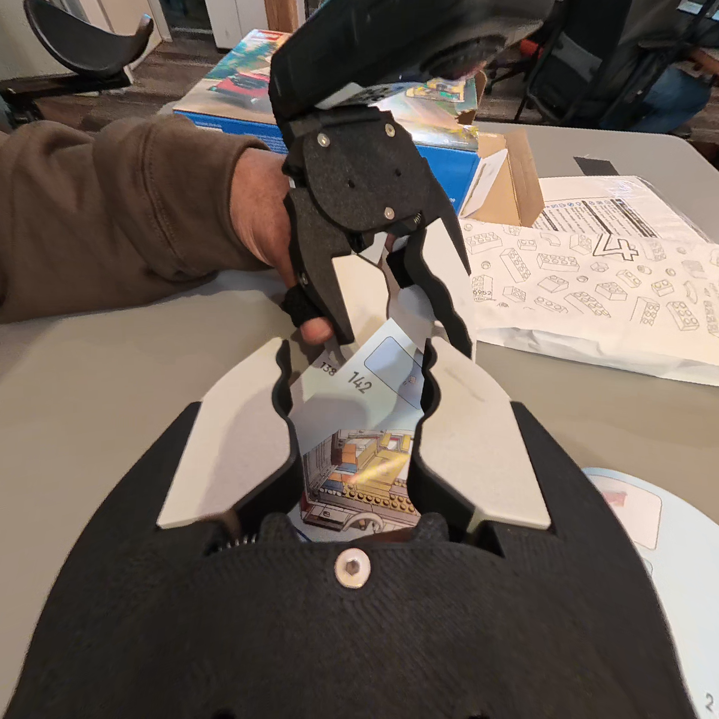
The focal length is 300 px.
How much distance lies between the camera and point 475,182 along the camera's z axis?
0.27m

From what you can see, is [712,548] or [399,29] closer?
[399,29]

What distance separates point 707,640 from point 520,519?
0.498ft

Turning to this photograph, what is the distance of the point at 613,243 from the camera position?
0.788ft

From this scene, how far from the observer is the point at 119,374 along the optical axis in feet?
0.70

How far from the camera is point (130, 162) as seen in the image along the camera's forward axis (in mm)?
174

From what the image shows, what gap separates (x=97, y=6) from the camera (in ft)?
6.67

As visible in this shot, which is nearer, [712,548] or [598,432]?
[712,548]

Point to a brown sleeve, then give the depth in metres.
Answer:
[117,202], 0.181 metres

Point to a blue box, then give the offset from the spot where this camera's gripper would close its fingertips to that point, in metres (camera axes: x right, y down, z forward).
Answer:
(241, 101), offset (-0.103, -0.220, 0.122)

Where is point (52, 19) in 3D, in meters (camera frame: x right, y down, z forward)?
(-0.313, -0.347, 0.308)

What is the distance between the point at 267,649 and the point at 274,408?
5.5 centimetres

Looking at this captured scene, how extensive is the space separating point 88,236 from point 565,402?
342 millimetres

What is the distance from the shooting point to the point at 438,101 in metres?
0.28

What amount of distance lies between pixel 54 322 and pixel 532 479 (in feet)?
1.06

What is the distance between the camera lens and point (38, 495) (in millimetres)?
173

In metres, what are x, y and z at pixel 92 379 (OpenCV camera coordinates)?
(-0.187, 0.014, 0.211)

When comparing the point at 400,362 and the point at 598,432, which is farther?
the point at 598,432

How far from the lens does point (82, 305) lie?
8.81 inches
